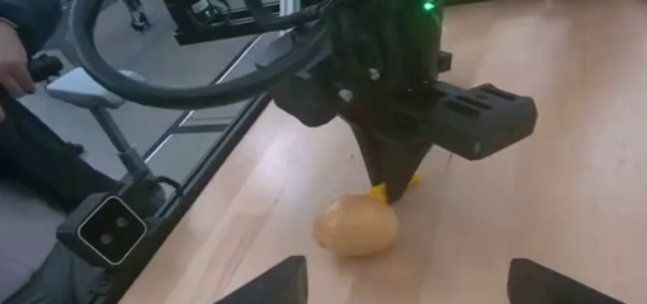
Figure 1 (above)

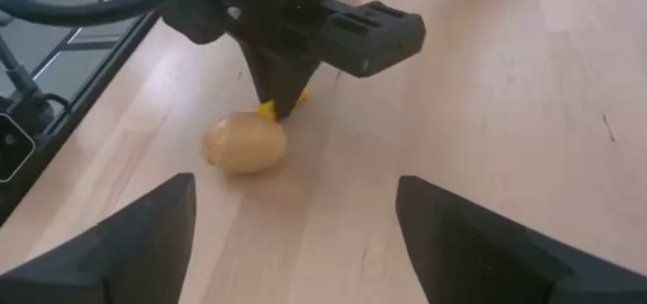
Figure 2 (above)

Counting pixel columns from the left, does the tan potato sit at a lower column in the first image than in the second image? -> no
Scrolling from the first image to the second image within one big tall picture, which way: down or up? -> down
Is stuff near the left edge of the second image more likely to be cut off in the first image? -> no
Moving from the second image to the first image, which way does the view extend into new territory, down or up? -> up
